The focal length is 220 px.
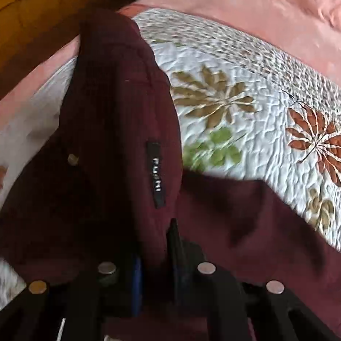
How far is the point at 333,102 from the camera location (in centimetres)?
38.5

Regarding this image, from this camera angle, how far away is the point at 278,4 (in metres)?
0.674

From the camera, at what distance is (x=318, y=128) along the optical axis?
339 mm

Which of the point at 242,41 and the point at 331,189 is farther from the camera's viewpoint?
the point at 242,41

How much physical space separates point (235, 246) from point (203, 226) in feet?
0.132

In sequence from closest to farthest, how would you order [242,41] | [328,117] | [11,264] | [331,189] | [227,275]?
[227,275], [11,264], [331,189], [328,117], [242,41]

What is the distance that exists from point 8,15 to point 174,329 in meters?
1.532

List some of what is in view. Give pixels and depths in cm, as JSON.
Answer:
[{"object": "quilted floral bedspread", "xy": [282, 107], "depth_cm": 34.5}]

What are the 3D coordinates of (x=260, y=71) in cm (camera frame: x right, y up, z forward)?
(17.9, 19.3, 38.5)

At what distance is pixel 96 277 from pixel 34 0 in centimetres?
158.4

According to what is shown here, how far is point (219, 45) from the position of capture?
41.1cm

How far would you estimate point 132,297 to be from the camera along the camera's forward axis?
66 millimetres

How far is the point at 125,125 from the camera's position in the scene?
103 mm

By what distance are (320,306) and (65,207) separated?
323mm

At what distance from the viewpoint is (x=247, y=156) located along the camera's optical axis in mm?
290

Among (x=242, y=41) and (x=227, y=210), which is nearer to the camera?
(x=227, y=210)

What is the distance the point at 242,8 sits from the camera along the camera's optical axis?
0.571m

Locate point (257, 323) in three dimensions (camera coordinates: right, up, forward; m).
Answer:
(0.033, -0.055, 0.063)
